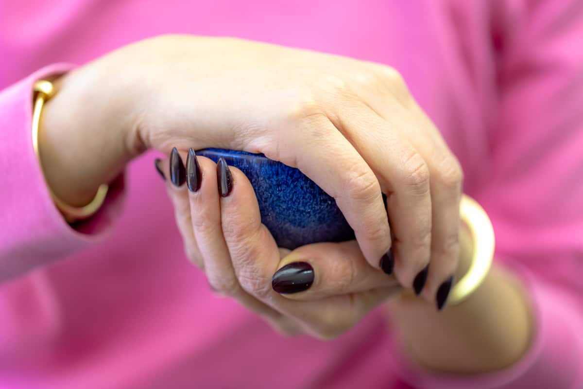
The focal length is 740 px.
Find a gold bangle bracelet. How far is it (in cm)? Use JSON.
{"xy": [62, 207], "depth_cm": 35.5}
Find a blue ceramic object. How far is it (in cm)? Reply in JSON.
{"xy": [288, 200], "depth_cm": 32.5}
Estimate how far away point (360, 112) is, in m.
0.323
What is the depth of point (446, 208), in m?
0.350
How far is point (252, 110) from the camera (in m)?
0.314
